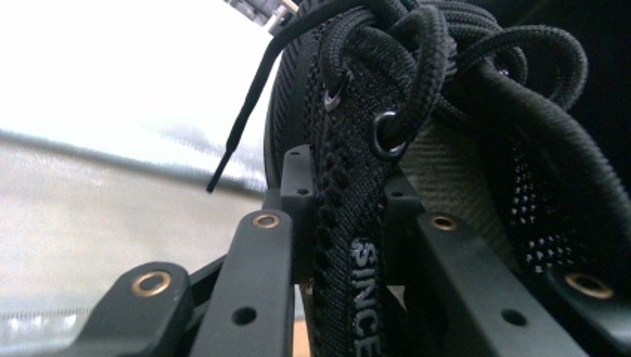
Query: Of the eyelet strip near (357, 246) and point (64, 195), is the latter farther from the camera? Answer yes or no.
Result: Yes
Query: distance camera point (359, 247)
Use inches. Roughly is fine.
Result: 3 in or so.
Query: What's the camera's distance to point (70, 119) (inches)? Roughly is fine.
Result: It's about 14 in away.
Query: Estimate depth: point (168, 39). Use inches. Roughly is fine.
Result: It's roughly 23 in from the lens.
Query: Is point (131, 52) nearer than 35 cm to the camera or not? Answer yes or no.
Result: No
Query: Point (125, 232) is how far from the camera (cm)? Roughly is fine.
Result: The camera is 31 cm from point (125, 232).
